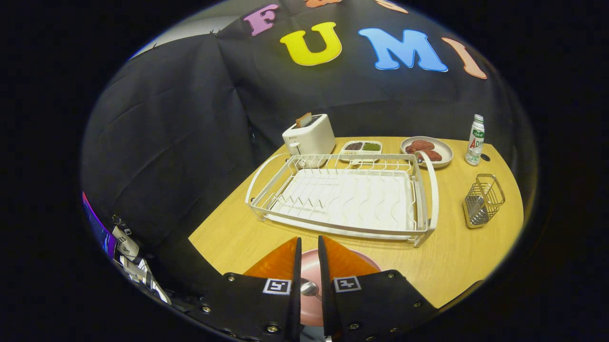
Operator: If you measured straight from the spot at (183, 123) to the empty dish rack near (342, 194) with a ruler, what would you get?
Robot: about 86.9 cm
Operator: Is it the empty dish rack near (342, 194) or the spot at (242, 168) that's farther from the camera?
Robot: the spot at (242, 168)
Operator: Figure out whether the spot at (282, 284) or the spot at (385, 242) is nearer the camera.
Robot: the spot at (282, 284)
Operator: Is the spot at (183, 123) or the spot at (331, 61) the nearer one?
Robot: the spot at (331, 61)
